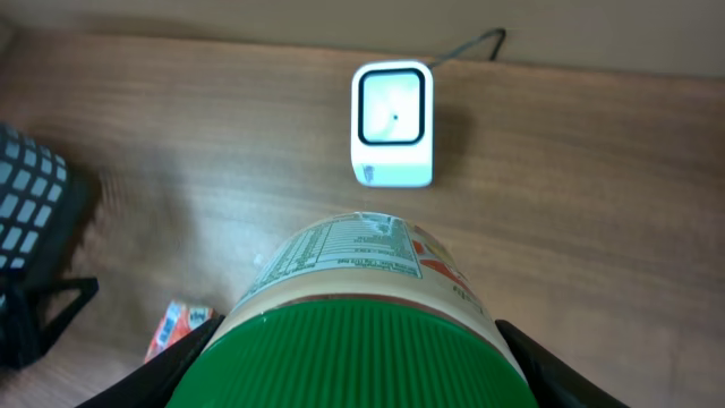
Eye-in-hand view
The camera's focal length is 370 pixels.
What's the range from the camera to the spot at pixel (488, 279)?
That's 0.395m.

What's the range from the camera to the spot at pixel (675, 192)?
That's 0.385m.

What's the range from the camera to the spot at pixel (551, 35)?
That's 0.429m.

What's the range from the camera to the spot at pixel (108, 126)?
That's 0.587m.

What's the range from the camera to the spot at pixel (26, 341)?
That's 0.291m.

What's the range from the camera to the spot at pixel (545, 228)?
That's 0.400m.

